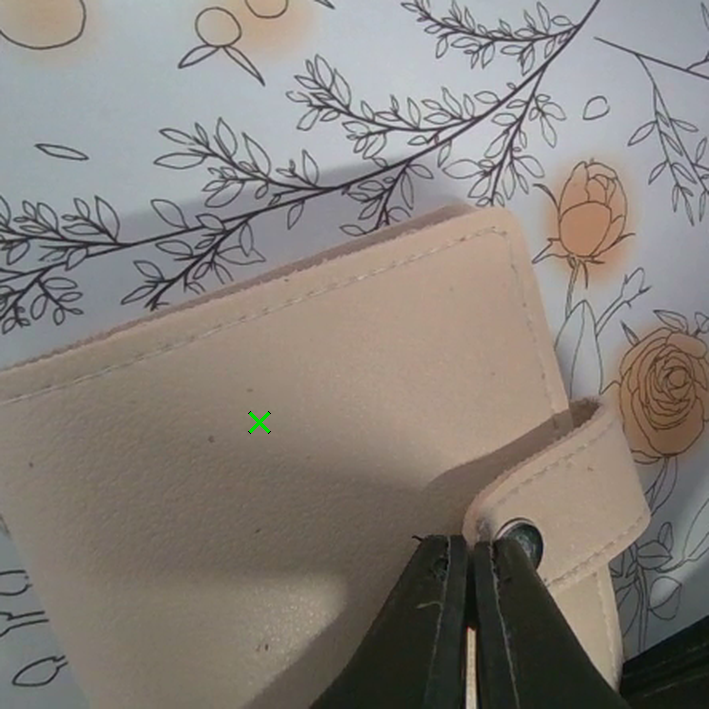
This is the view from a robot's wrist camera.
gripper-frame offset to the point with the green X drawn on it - Left by 0.03 metres, then up by 0.02 metres, then forward by 0.00 metres.
